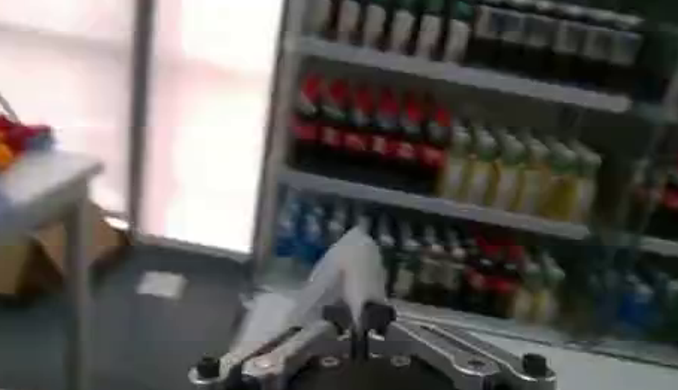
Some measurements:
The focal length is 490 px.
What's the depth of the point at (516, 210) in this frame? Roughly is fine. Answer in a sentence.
The estimated depth of the point at (516, 210) from the camera is 55 inches.

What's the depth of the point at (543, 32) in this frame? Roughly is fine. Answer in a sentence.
The estimated depth of the point at (543, 32) from the camera is 51 inches.

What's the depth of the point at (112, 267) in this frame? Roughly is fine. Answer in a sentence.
The estimated depth of the point at (112, 267) from the camera is 79 inches.

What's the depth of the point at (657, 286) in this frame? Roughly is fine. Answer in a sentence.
The estimated depth of the point at (657, 286) from the camera is 57 inches.

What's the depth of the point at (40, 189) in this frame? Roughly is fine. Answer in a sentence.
The estimated depth of the point at (40, 189) from the camera is 33 inches.

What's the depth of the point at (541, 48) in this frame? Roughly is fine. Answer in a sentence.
The estimated depth of the point at (541, 48) from the camera is 51 inches.

